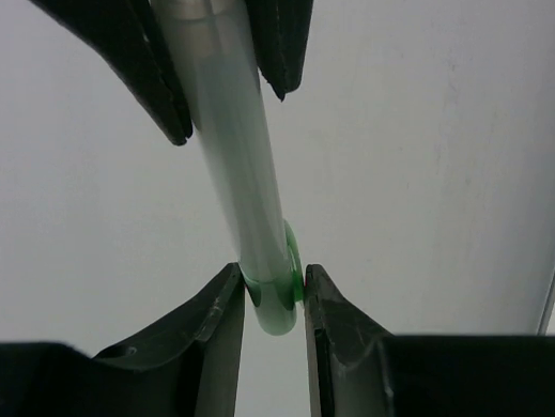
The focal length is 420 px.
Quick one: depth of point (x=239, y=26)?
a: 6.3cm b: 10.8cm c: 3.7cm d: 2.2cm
a
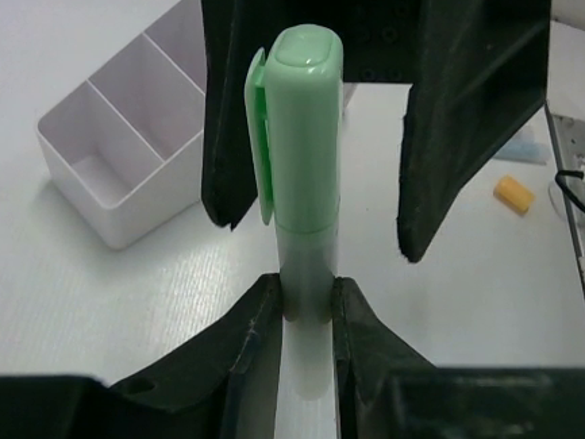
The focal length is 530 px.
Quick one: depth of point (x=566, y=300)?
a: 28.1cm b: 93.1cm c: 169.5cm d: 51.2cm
d
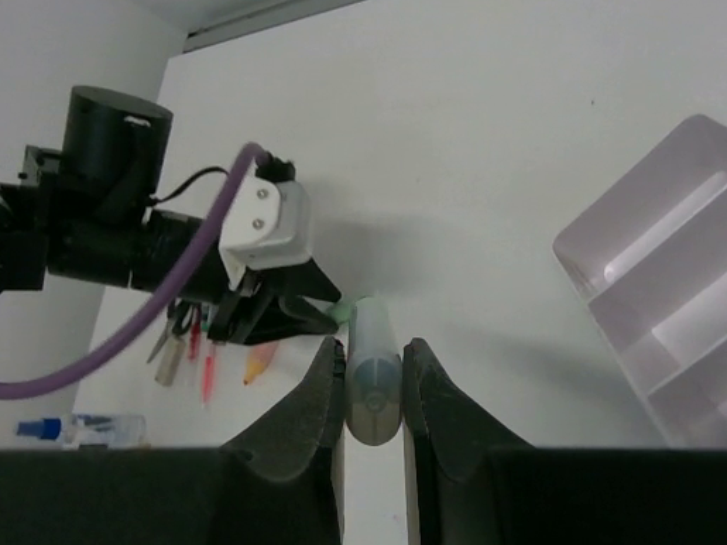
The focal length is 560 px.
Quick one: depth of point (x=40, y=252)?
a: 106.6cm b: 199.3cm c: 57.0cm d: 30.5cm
d
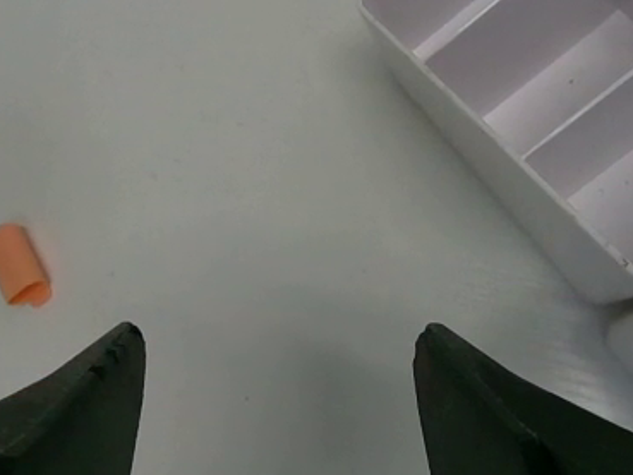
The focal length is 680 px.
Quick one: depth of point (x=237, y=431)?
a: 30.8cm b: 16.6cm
a
